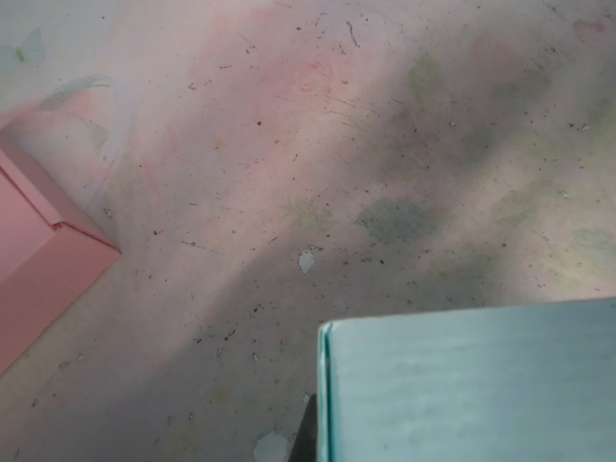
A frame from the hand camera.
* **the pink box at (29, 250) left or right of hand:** left
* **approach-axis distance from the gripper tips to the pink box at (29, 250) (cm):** 6.0
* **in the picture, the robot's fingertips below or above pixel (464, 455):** above
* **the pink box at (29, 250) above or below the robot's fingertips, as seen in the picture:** above
